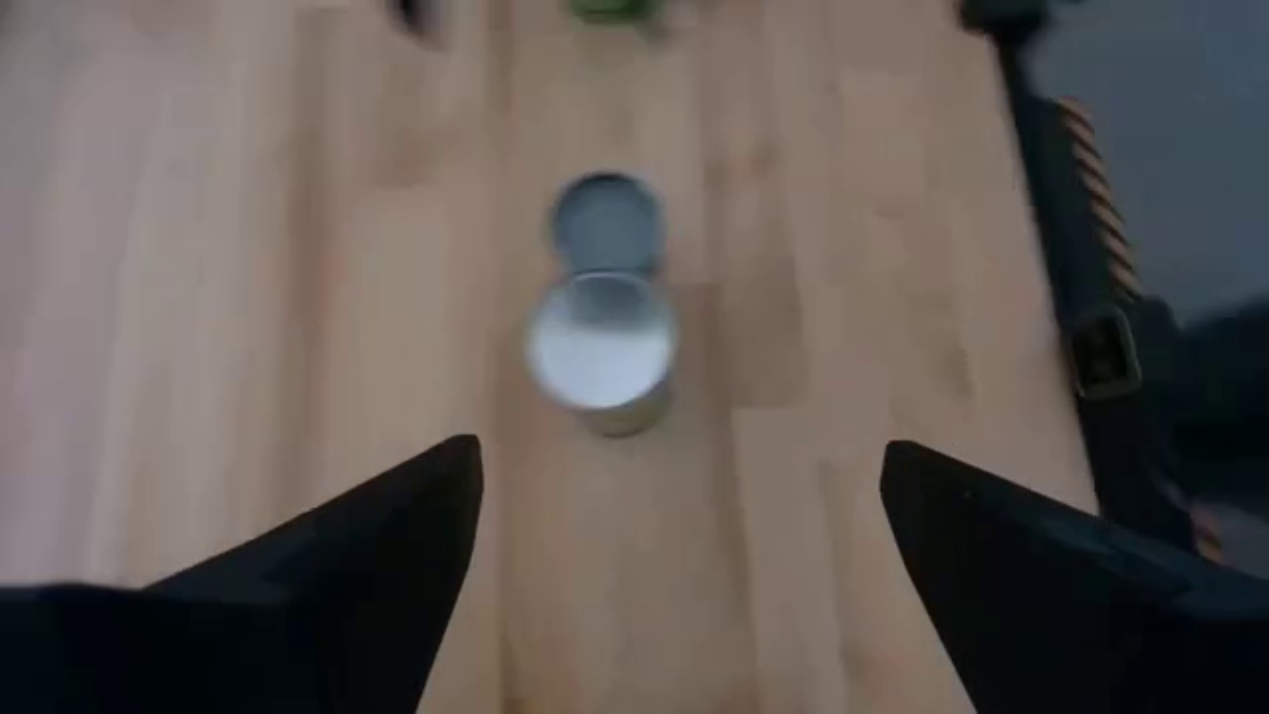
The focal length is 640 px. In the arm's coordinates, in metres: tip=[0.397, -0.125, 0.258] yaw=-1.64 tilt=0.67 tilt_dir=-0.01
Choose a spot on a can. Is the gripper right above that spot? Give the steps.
Can: at (601, 344)
Going straight down, the gripper lands at: (682, 546)
Error right in the image ≈ -0.036 m
Error up in the image ≈ 0.086 m
Image right, in the arm's axes = (cos(yaw), sin(yaw)) = (cos(-1.64), sin(-1.64)) = (-0.069, -0.998)
Image up, in the arm's axes = (-sin(yaw), cos(yaw)) = (0.998, -0.069)
Move = error right · image right + error up · image up = -0.036 · (-0.069, -0.998) + 0.086 · (0.998, -0.069) = (0.088, 0.030) m
Target = tip + move = (0.397, -0.125) + (0.088, 0.030) = (0.485, -0.095) m
Distance to move = √(0.088² + 0.030²) = 0.093 m
Lined up (within 0.02 m)? 0.093 ≥ 0.02, so no
